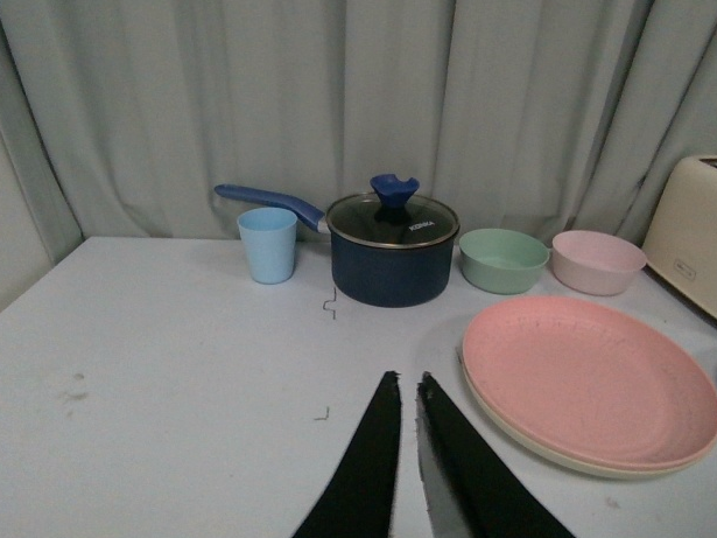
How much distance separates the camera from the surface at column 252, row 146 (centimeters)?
61.6 centimeters.
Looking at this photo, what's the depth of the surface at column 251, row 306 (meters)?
0.574 meters.
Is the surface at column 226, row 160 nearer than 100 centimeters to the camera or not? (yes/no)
Yes.
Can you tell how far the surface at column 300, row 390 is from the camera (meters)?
0.452 meters.
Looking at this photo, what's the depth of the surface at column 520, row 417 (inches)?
16.1 inches.
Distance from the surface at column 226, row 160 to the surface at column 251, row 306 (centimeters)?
21.1 centimeters.
